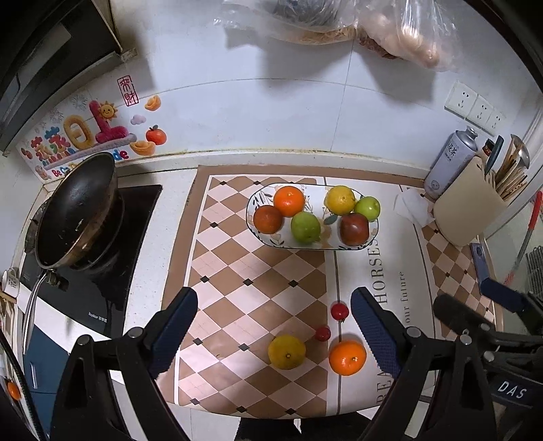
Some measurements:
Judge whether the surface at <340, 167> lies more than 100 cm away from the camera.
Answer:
nope
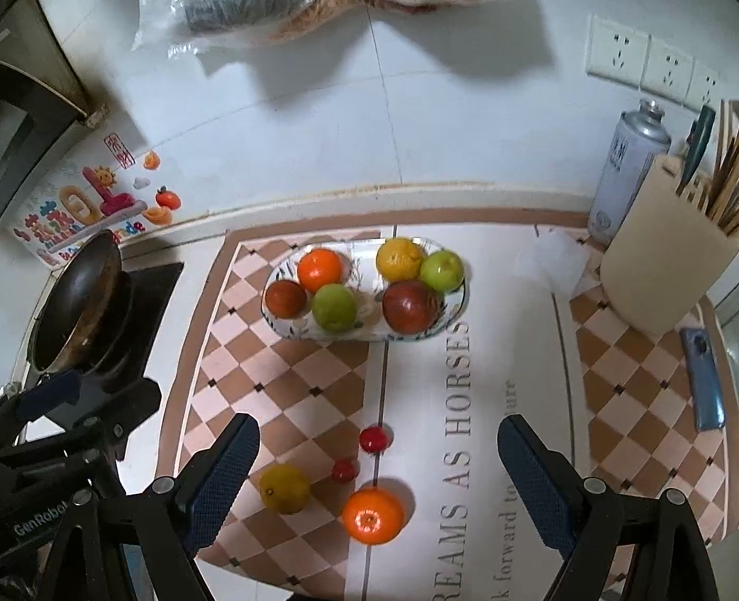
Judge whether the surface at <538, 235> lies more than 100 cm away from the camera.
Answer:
nope
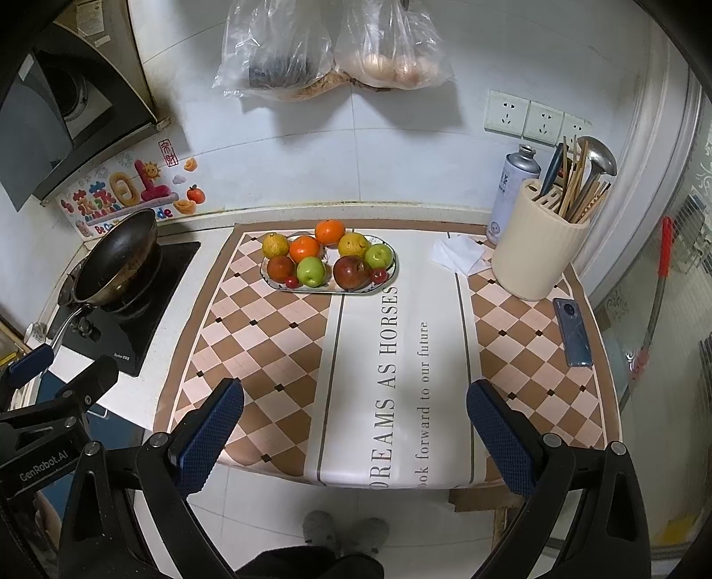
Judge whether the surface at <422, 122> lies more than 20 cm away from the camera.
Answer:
yep
